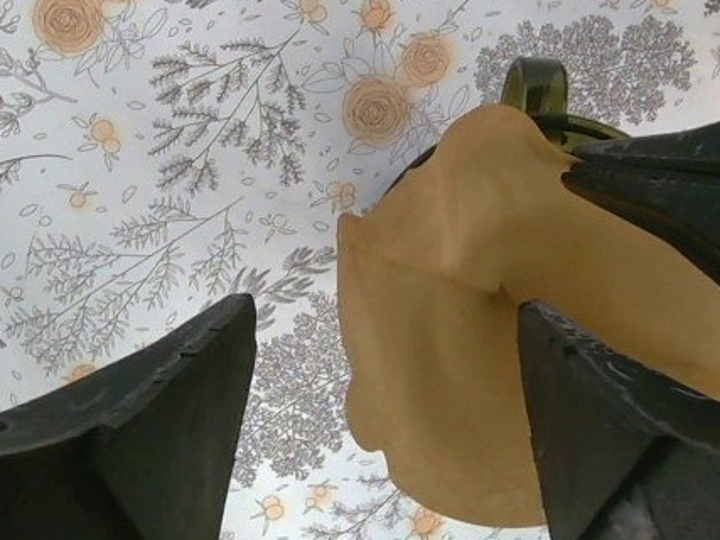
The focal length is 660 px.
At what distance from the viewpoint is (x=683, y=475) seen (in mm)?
65

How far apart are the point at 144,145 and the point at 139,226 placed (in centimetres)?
4.7

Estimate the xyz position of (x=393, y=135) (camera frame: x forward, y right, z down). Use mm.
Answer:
(379, 20, -78)

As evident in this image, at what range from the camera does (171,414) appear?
0.098 meters

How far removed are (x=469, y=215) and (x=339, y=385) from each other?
0.810 ft

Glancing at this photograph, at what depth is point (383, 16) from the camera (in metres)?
0.370

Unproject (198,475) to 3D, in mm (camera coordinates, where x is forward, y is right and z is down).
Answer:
(112, -27, 34)

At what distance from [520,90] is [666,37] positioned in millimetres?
244

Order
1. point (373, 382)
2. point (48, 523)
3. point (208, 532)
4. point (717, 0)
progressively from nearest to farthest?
point (48, 523) < point (208, 532) < point (373, 382) < point (717, 0)

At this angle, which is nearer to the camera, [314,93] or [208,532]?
[208,532]

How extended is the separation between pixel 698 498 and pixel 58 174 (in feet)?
1.274

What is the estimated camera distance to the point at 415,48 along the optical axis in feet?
1.222

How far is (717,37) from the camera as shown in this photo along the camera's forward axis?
37.1 cm

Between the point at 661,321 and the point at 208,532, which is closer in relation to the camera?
the point at 208,532

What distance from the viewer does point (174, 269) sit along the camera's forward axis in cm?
38.9

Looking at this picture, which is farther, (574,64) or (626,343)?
(574,64)

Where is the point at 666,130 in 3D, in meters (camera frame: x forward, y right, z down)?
(0.378, 0.183, -0.083)

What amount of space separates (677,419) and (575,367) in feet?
0.076

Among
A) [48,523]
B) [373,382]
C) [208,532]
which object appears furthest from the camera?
[373,382]

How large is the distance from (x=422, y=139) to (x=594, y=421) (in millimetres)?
302

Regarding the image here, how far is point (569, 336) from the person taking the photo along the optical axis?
115mm

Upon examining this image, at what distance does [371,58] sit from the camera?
1.224 ft

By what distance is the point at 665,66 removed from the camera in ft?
1.225
